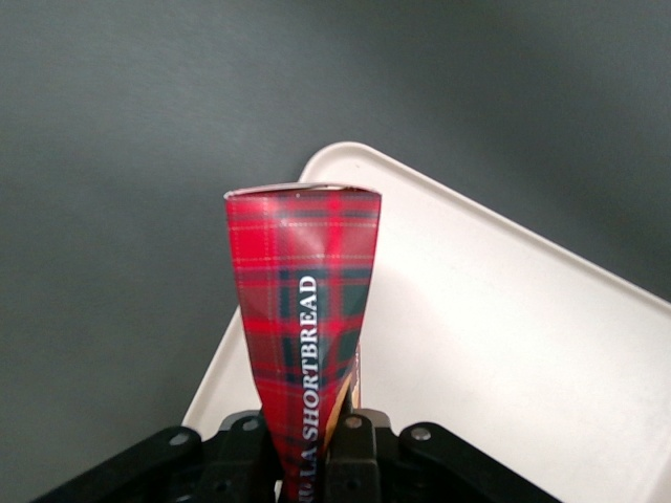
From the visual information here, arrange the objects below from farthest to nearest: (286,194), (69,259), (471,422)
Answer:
(471,422), (69,259), (286,194)

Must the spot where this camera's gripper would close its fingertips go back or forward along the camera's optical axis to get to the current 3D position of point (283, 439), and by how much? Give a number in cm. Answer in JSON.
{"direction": "back", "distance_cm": 5.3}

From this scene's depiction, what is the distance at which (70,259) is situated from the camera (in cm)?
28.8

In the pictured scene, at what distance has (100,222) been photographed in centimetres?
28.8

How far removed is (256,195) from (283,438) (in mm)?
65

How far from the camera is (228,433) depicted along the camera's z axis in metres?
0.114

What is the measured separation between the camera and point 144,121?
0.287 m

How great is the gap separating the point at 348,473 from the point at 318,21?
0.300 meters

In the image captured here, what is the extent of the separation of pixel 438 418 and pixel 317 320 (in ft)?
0.844

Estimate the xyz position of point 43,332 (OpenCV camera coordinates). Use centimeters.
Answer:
(-21.2, 5.4, 29.0)

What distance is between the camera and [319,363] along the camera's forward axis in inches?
4.05

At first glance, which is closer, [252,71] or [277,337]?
[277,337]

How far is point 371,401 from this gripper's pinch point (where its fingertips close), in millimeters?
164

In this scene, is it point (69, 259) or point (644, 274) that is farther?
point (644, 274)

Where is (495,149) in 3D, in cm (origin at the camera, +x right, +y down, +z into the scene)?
(12.0, -8.2, 31.0)

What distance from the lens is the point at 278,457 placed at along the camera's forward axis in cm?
12.4

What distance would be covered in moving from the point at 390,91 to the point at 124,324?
25.9 cm

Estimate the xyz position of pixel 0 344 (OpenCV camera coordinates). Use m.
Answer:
(-0.241, 0.062, 0.288)

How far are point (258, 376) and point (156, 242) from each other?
0.703 feet

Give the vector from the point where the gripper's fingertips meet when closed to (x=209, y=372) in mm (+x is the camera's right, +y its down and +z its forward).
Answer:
(-81, 31, 128)

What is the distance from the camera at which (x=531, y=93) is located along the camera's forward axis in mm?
310

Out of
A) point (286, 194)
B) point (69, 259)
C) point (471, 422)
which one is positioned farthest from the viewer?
point (471, 422)

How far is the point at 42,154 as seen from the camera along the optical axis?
0.927 feet

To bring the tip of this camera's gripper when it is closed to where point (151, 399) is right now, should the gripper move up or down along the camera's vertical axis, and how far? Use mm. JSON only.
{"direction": "down", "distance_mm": 53}

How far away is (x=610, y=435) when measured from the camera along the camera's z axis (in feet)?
1.088

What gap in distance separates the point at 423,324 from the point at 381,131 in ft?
0.489

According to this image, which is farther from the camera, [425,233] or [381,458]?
[425,233]
